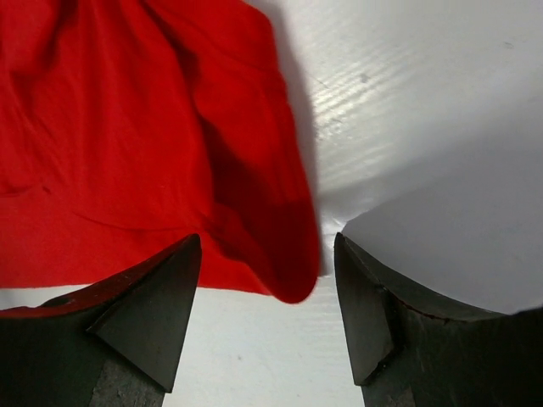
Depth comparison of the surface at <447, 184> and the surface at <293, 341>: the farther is the surface at <293, 341>.
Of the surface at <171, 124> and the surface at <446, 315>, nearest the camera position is the surface at <446, 315>.
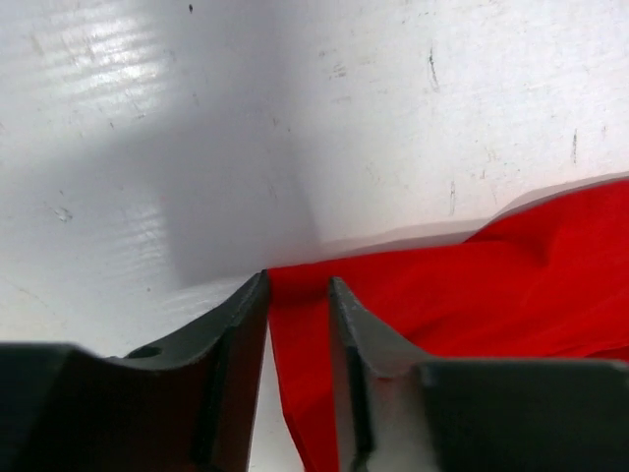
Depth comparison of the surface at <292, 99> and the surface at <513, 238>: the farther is the surface at <513, 238>.
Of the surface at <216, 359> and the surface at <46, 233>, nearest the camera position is the surface at <216, 359>.
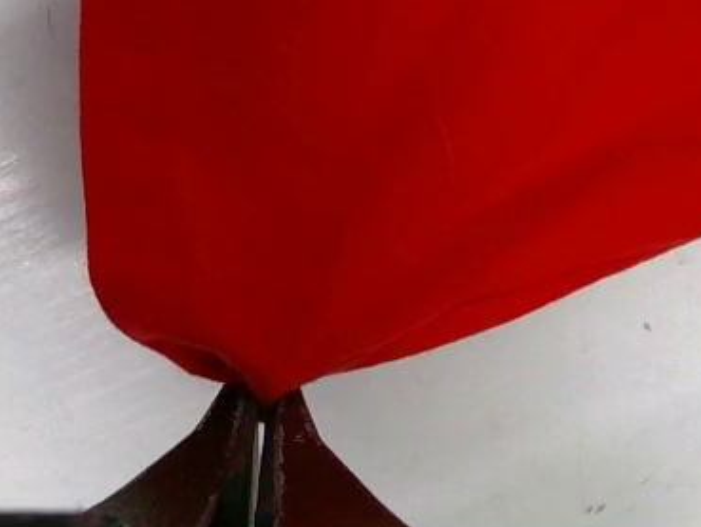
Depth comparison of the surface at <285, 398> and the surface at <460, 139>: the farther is the surface at <460, 139>.
